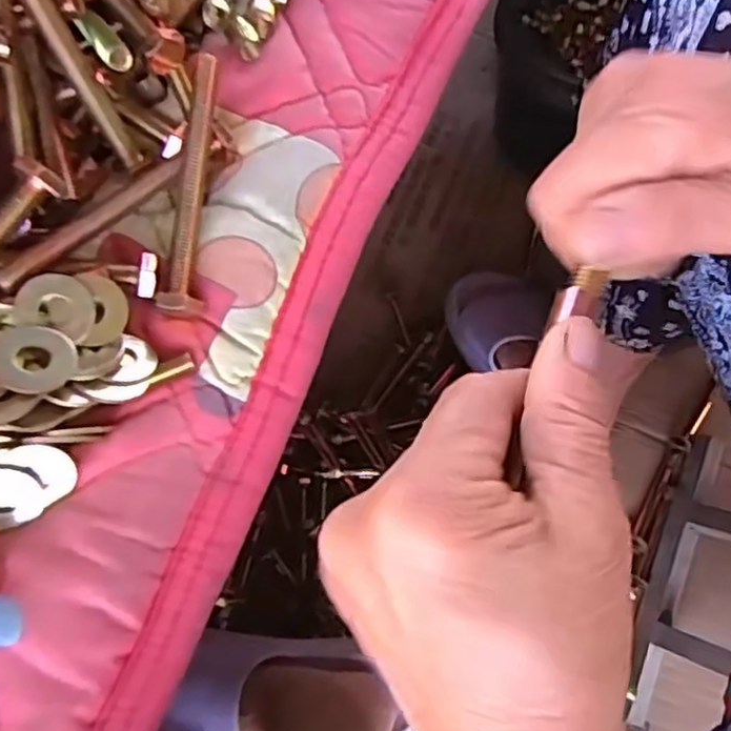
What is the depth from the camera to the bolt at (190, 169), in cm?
26.9
